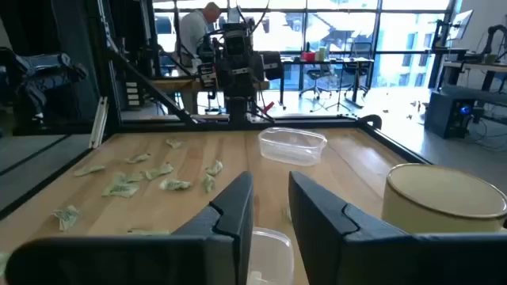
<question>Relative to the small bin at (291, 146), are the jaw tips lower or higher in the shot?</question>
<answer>Lower</answer>
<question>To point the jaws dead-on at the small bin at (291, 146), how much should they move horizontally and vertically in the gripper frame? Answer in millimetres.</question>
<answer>Right: 70 millimetres; down: 147 millimetres</answer>
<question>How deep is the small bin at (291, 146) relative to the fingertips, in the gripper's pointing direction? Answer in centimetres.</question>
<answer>About 41.4 centimetres</answer>
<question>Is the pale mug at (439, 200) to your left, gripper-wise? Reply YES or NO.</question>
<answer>NO</answer>
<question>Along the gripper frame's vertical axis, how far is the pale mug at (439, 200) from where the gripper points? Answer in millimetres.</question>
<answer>Down: 70 millimetres</answer>
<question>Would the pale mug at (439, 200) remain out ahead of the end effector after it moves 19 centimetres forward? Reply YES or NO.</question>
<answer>NO</answer>
